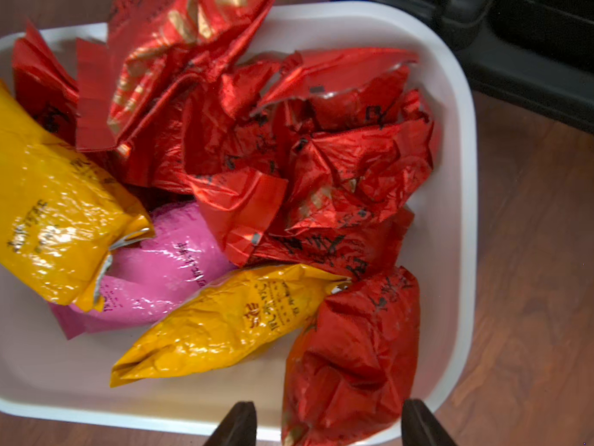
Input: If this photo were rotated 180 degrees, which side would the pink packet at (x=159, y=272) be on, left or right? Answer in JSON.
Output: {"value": "right"}
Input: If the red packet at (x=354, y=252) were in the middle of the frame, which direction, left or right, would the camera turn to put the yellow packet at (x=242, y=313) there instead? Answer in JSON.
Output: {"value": "left"}
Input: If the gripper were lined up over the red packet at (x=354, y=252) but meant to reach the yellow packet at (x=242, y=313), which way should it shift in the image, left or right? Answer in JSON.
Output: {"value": "left"}
